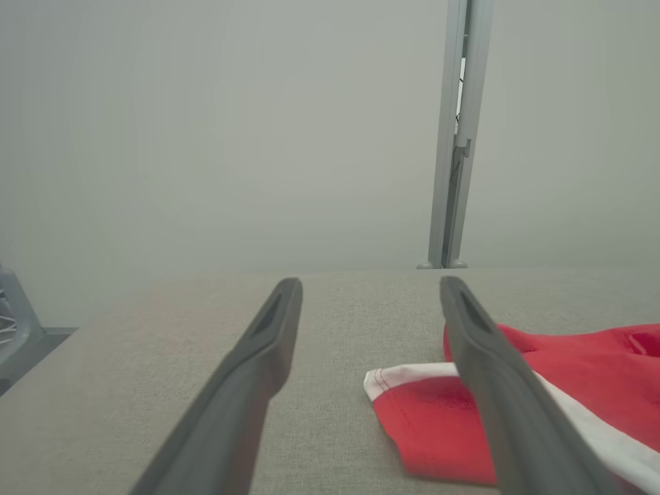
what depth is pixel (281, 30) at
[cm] Roughly 60.4 cm.
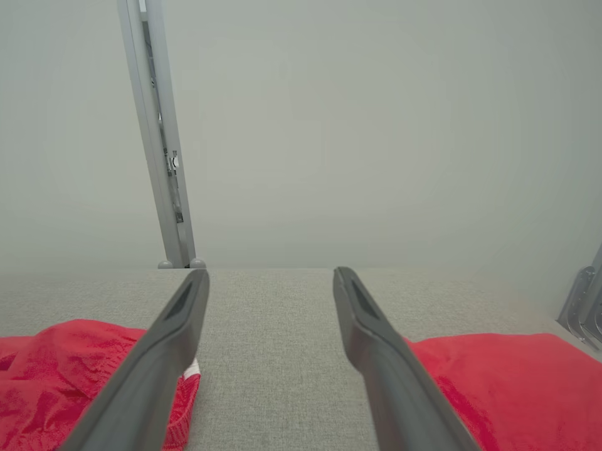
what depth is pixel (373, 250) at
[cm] Roughly 77.8 cm.
